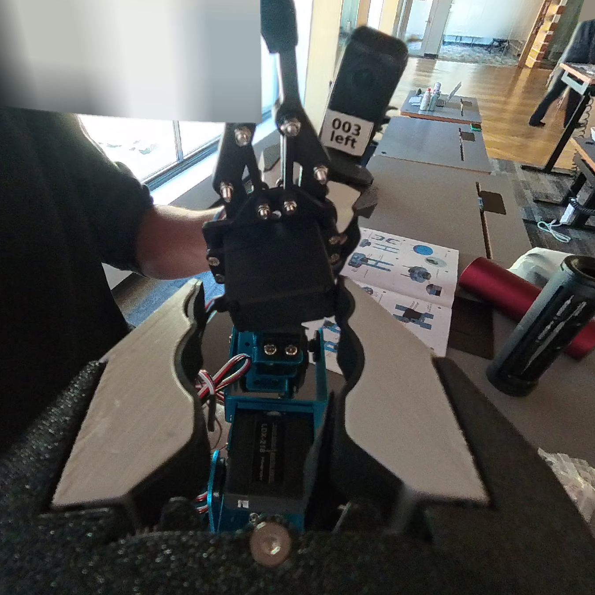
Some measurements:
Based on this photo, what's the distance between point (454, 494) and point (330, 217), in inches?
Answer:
about 4.1 in
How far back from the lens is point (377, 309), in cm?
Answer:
about 11.3 cm
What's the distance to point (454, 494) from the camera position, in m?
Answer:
about 0.062 m
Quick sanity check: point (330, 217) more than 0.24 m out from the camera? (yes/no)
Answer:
no
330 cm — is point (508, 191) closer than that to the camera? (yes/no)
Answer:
yes
